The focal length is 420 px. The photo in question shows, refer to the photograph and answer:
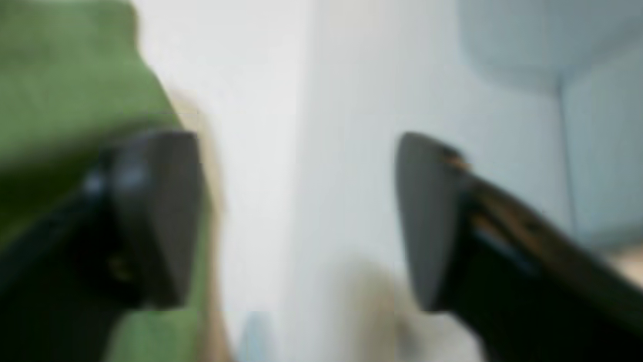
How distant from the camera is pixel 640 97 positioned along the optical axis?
0.620ft

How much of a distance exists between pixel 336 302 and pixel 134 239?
0.422ft

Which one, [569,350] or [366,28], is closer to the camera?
[569,350]

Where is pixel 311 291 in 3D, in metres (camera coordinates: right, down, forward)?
(-0.005, 0.051, 0.192)

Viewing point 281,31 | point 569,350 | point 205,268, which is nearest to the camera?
point 569,350

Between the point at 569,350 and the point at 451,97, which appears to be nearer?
the point at 569,350

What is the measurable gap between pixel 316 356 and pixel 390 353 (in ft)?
0.112

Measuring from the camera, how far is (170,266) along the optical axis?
8.8 centimetres

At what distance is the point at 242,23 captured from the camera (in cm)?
22.6

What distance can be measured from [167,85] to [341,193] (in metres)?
0.102

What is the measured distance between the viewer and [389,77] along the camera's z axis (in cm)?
23.7

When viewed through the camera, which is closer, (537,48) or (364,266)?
(364,266)

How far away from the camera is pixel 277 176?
8.09 inches

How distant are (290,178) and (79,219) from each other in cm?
13.6

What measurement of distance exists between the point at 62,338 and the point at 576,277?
8.4 cm

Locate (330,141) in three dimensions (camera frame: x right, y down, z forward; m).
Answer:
(0.004, -0.020, 0.218)

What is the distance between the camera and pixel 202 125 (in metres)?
0.205

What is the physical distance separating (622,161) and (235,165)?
17.5 centimetres

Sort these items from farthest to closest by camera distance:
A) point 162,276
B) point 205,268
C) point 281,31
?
1. point 281,31
2. point 205,268
3. point 162,276

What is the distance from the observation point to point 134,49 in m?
0.205

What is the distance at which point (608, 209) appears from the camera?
199 millimetres

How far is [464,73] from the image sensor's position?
24.7cm

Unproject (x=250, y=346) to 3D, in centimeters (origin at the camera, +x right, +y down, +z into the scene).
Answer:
(-3.1, 7.2, 17.9)
